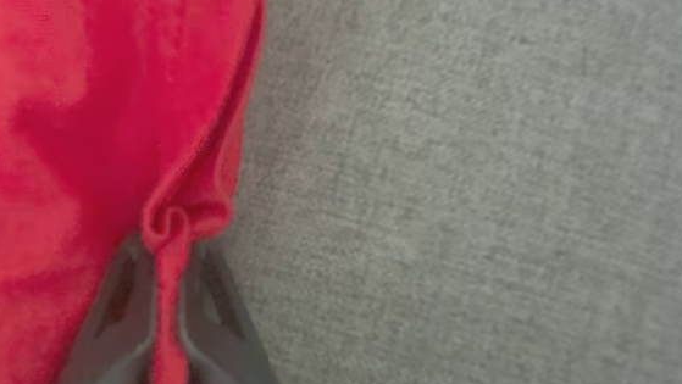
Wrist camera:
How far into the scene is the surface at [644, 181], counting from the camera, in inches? 3.8
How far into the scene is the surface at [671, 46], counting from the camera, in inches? 4.0
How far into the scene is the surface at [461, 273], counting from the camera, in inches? 3.5
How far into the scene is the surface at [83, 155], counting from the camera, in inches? 3.3
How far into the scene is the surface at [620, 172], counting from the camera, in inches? 3.8
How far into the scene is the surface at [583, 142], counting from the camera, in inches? 3.8
